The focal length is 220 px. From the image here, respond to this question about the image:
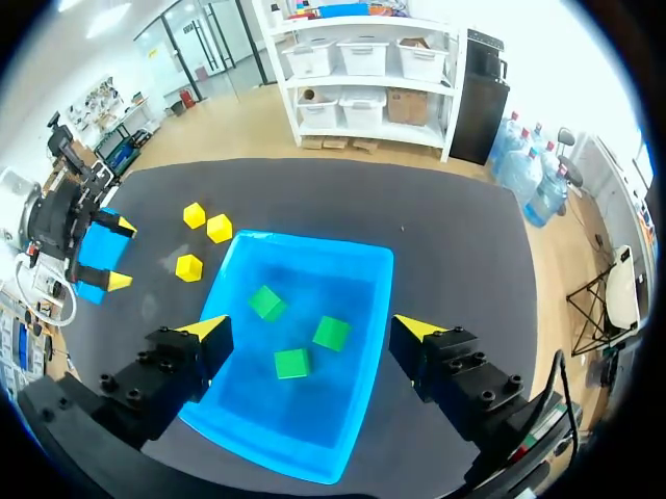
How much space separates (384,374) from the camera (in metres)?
0.204

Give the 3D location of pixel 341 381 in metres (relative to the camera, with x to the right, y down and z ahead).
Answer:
(0.024, 0.152, 0.207)

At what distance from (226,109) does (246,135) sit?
1105 mm

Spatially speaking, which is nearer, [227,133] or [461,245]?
[461,245]

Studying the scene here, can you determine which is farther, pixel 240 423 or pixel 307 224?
pixel 307 224

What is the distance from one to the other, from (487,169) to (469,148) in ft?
0.710

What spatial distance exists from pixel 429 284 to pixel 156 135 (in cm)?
436.1

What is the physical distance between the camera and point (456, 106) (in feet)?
3.037

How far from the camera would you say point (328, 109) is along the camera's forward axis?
4.136ft

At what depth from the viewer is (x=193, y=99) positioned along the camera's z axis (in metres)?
2.919

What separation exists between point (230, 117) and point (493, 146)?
8.919 feet

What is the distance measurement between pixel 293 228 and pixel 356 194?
108mm

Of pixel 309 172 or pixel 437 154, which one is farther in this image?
pixel 437 154

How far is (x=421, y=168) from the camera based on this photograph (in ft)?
1.110

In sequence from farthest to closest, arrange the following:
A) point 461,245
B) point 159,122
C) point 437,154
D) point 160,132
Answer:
point 159,122
point 160,132
point 437,154
point 461,245

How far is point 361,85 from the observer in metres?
1.272

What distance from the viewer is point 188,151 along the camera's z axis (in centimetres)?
201.1

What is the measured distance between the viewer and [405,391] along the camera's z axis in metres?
0.189

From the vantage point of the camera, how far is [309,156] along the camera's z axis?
1.533 m

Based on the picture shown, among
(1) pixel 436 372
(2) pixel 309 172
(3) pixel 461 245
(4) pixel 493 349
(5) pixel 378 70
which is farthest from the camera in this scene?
(5) pixel 378 70

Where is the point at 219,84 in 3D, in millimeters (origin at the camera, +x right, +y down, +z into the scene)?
(-1697, -2658, 2690)

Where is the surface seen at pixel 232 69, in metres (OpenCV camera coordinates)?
(-1.379, -2.740, 2.446)

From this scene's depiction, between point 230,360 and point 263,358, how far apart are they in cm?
4.7
